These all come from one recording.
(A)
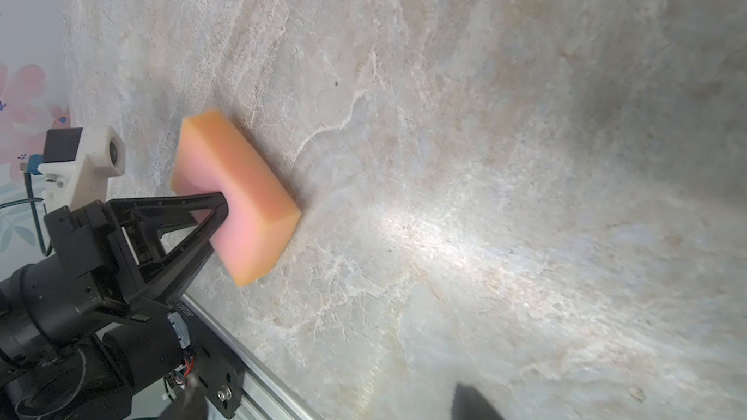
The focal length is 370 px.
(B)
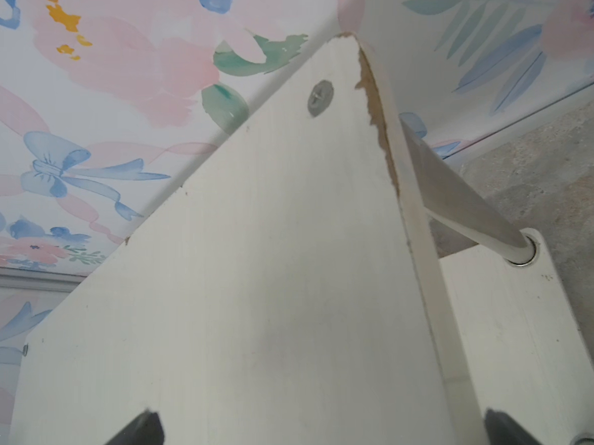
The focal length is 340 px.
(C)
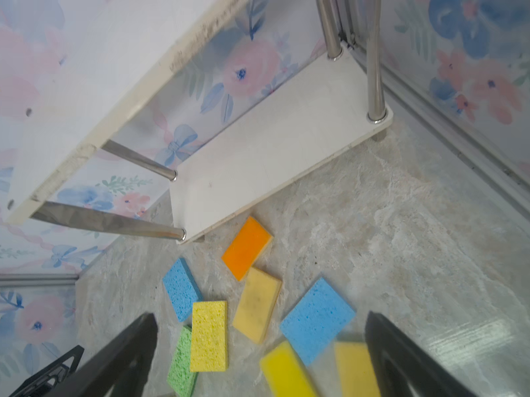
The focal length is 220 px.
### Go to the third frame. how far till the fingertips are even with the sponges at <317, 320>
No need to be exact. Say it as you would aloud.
nineteen centimetres

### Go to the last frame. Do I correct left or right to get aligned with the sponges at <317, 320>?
right

